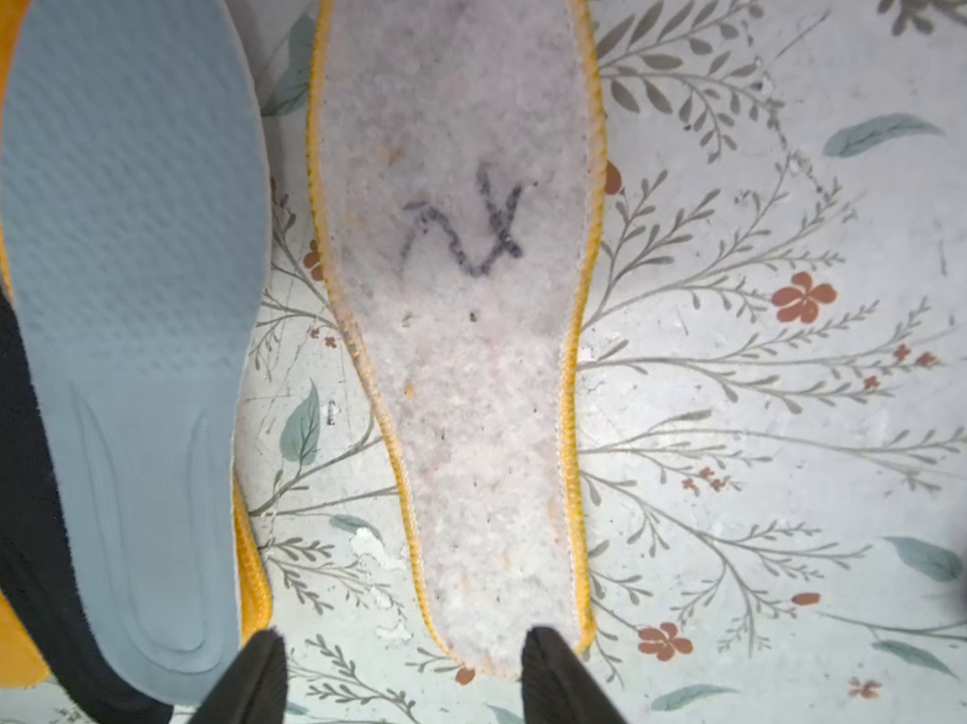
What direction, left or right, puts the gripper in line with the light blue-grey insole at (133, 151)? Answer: left
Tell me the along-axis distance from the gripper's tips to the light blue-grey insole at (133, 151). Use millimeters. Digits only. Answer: 90
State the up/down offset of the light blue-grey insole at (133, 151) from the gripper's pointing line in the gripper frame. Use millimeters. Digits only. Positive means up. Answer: +76
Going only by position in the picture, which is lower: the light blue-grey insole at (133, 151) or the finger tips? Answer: the finger tips
